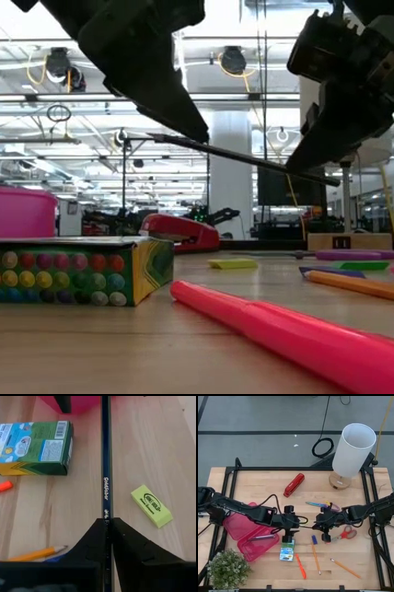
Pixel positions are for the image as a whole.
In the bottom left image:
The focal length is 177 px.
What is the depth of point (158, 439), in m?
0.240
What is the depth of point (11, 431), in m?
0.244
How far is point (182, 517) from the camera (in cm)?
18.9
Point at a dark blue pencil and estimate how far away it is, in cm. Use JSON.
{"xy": [105, 477], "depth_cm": 11.2}
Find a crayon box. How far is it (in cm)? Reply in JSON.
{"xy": [29, 448], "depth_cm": 22.6}
